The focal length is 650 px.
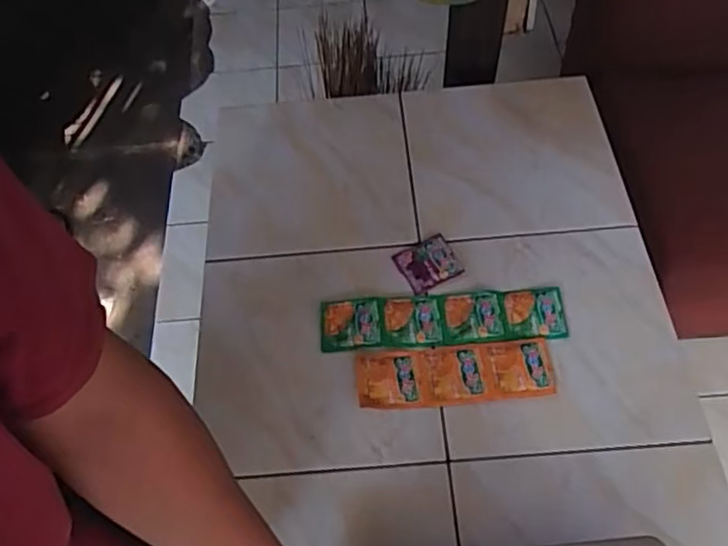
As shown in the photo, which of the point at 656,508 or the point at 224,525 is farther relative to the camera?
the point at 656,508

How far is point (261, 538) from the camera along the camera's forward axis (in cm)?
48.8

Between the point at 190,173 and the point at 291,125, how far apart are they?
36.79 inches

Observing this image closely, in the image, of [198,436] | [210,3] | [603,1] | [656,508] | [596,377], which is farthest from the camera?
[210,3]

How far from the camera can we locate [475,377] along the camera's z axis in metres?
0.77

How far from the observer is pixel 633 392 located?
75.4 centimetres

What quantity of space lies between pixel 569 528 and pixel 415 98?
0.66 m

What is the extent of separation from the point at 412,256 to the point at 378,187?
14.1cm

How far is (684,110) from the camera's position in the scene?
5.336ft

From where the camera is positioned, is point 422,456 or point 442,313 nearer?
point 422,456

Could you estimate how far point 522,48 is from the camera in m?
1.78

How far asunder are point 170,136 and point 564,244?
159.7 cm

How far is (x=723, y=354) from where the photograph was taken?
1.45m

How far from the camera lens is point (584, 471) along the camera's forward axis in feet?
2.35

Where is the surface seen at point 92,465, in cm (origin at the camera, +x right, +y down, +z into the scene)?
(-18.0, 12.7, 42.9)

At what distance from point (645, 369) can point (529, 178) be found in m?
0.30

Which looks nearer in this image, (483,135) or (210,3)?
(483,135)

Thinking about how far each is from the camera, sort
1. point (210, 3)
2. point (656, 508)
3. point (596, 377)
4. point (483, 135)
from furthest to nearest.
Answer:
point (210, 3)
point (483, 135)
point (596, 377)
point (656, 508)

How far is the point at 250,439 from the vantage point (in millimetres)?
753

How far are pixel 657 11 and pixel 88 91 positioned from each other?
6.041 ft

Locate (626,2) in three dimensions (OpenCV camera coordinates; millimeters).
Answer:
(627, -646, 1549)

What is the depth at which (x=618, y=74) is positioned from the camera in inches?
64.27

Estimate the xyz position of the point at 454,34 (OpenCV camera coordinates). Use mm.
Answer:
(153, -402, 1094)
